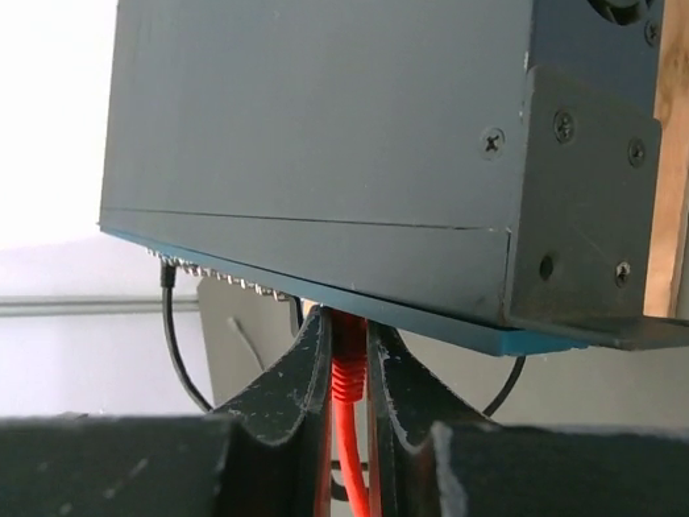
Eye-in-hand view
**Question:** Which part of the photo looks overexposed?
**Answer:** The upper left

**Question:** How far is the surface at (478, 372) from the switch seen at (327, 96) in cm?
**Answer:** roughly 41.9 cm

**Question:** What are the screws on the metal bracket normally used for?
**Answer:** They fasten the bracket firmly in place.

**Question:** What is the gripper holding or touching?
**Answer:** A red cable's connector end

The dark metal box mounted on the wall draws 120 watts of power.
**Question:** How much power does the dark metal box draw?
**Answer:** 120 watts

